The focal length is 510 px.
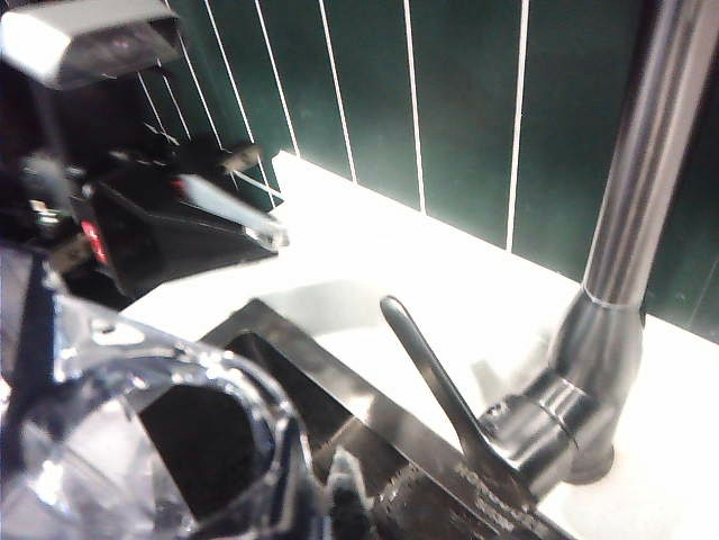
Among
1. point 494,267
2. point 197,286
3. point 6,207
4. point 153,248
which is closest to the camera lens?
point 153,248

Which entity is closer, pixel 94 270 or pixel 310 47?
pixel 94 270

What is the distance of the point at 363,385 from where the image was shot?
36.4 centimetres

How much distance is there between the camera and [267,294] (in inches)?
18.01

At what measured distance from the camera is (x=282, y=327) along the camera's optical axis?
41.7 centimetres

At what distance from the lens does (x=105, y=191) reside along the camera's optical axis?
0.791 feet

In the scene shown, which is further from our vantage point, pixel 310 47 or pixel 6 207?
pixel 310 47

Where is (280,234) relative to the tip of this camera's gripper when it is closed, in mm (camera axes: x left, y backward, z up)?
(31, -144, 53)

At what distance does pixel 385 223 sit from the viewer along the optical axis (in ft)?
1.443

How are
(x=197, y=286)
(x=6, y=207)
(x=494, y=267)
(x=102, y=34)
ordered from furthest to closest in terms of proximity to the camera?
(x=197, y=286) > (x=494, y=267) > (x=6, y=207) > (x=102, y=34)

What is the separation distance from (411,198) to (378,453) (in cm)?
19.3

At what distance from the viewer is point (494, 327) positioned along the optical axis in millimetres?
386

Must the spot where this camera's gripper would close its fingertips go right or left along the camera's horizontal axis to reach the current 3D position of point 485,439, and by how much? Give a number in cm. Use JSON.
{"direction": "right", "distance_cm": 6.1}

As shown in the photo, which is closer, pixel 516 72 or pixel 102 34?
pixel 102 34

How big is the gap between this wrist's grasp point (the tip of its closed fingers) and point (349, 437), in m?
0.256

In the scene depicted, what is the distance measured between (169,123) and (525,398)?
59.8 centimetres

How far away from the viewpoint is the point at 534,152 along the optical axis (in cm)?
29.8

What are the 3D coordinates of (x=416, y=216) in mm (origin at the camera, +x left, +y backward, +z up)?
(-41, -415, 42)

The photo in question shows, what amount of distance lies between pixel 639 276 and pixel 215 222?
0.185 metres

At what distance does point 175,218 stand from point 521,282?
233 millimetres

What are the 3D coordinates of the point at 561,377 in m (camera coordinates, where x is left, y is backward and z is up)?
(-0.094, -0.246, -0.052)

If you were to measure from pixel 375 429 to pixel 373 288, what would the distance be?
0.136 m

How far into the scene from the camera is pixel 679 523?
274mm

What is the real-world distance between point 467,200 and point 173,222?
20.3cm

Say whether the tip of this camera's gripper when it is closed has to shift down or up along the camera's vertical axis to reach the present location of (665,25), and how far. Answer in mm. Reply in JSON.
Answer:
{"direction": "up", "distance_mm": 103}

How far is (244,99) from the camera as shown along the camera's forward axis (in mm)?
501

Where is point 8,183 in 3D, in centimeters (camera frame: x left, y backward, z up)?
(19.4, -27.8, 4.6)
